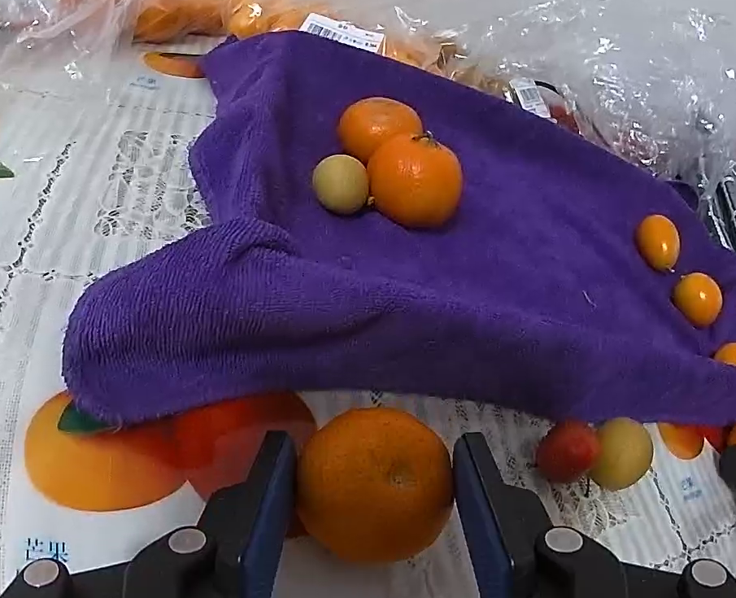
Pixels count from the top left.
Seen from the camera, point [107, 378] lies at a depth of 0.119 m.
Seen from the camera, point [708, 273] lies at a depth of 0.302 m.
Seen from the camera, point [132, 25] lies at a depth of 0.255 m.
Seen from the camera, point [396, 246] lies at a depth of 0.210 m.
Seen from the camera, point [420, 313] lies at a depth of 0.144 m.
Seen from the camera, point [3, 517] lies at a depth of 0.089 m.
